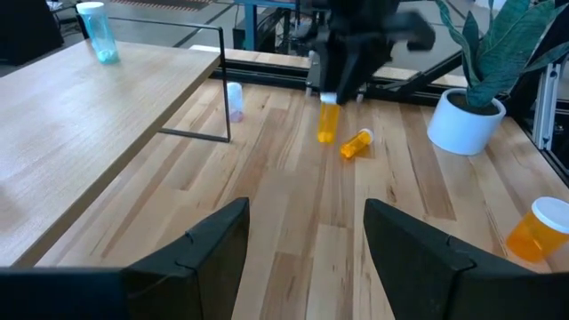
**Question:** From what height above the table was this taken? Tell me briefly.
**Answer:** It's 11.7 inches up.

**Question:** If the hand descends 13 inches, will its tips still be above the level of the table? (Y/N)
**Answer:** N

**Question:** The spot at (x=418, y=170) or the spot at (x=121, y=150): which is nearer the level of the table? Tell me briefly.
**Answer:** It's the spot at (x=418, y=170).

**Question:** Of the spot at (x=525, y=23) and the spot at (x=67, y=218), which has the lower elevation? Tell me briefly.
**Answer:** It's the spot at (x=67, y=218).

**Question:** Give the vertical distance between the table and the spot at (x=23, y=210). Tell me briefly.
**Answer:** It's 5.8 inches up.

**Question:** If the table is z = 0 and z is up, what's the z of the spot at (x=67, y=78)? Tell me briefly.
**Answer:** It's 5.9 inches up.

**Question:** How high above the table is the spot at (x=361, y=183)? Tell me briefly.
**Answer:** Its height is 0.0 inches.

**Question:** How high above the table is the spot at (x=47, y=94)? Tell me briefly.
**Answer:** Its height is 5.9 inches.

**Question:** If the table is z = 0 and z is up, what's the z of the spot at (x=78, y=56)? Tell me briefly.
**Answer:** It's 5.9 inches up.

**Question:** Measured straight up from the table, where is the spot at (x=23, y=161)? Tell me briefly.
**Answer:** Its height is 5.9 inches.

